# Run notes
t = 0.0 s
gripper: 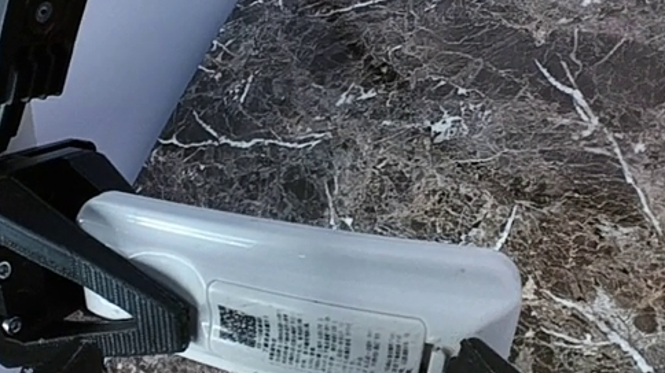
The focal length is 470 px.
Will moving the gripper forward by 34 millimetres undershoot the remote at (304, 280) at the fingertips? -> no
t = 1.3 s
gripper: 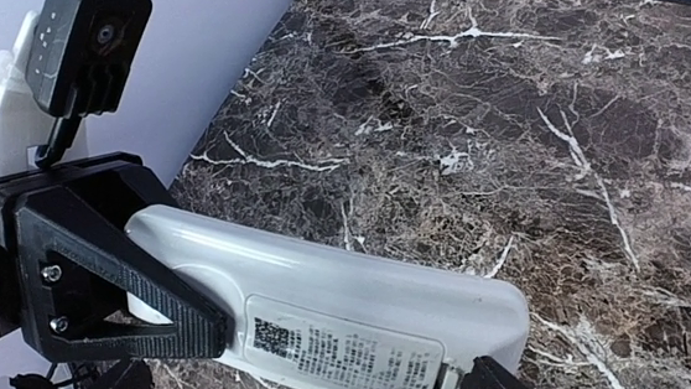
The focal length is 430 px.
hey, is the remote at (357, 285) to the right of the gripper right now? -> yes
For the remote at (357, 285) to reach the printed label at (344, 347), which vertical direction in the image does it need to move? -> down
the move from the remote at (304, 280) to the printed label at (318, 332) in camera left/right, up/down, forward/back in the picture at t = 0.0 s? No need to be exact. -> right: 3 millimetres, down: 13 millimetres, back: 3 millimetres
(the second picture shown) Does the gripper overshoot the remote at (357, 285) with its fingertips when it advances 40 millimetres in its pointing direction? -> yes
